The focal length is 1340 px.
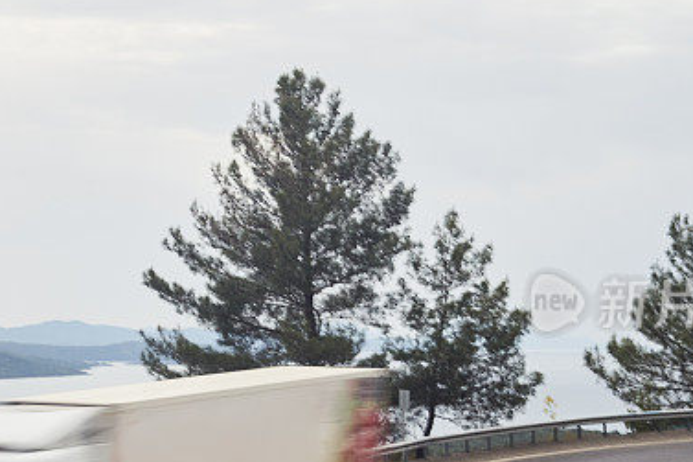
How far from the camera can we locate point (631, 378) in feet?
199

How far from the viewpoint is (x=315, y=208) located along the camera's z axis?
5367 centimetres

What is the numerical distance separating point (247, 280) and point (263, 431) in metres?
29.8

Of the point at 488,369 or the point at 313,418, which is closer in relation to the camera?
the point at 313,418

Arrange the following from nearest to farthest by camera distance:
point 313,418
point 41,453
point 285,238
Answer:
point 41,453, point 313,418, point 285,238

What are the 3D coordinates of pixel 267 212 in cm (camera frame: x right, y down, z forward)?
(-326, -76, 5540)

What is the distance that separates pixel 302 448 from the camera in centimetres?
2511

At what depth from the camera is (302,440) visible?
25.1m

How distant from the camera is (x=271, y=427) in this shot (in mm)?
24353

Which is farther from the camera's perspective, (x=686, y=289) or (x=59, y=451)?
(x=686, y=289)

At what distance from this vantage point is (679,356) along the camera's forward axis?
5983cm

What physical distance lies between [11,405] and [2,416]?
0.29m

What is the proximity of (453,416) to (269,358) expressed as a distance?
337 inches

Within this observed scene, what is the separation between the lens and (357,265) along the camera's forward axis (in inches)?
2155

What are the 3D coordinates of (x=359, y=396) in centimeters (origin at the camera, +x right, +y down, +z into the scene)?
(25, 331, 2689)

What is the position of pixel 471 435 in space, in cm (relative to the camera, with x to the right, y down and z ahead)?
(370, 608, 4033)

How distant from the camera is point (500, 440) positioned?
4256cm

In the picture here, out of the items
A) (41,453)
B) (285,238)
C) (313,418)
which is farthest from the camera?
(285,238)

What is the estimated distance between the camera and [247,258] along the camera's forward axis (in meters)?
55.1

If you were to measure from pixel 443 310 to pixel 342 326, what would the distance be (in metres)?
4.26

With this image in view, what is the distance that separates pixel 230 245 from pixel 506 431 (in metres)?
17.4

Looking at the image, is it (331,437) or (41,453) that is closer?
(41,453)

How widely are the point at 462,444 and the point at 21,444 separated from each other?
22.5 m
